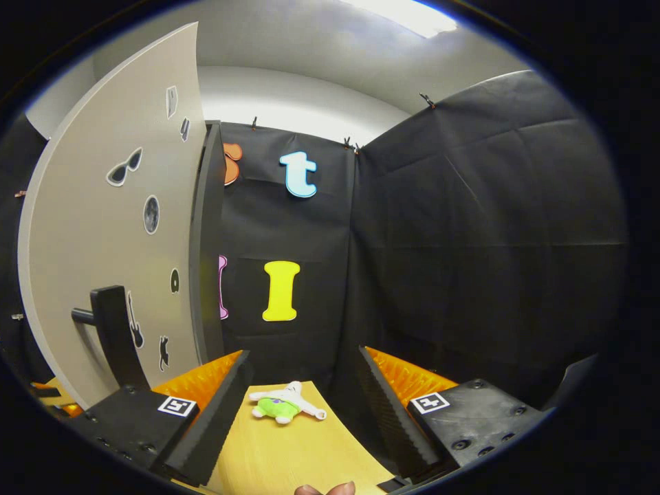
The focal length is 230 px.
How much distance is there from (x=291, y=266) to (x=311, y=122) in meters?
0.92

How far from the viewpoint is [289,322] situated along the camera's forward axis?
990mm

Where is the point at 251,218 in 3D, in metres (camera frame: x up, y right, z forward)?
(0.141, -0.331, 0.893)

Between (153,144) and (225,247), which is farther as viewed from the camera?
(225,247)

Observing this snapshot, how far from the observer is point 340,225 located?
3.680ft

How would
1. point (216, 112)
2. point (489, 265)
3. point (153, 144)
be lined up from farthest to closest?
point (216, 112), point (489, 265), point (153, 144)

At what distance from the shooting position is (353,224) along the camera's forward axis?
3.722ft

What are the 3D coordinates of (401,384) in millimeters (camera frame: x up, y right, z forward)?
(-77, 39, 87)

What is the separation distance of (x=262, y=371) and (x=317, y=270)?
662 millimetres

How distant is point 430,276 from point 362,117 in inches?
49.55

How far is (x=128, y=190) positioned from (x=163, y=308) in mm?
166

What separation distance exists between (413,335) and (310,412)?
1.548 feet

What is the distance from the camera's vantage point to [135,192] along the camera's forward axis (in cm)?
12.5

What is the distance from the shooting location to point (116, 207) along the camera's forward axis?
0.319 ft

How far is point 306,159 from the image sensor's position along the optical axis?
1.03 meters

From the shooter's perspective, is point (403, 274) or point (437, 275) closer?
point (437, 275)

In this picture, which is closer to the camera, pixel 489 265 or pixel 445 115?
pixel 489 265

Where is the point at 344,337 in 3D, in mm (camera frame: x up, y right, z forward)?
(-553, 89, 1104)

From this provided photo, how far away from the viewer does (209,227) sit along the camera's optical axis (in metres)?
0.43

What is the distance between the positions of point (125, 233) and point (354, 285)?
1038mm

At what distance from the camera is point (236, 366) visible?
0.11m

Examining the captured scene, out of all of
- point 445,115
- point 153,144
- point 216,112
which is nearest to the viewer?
point 153,144

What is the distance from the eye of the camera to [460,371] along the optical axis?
0.49m
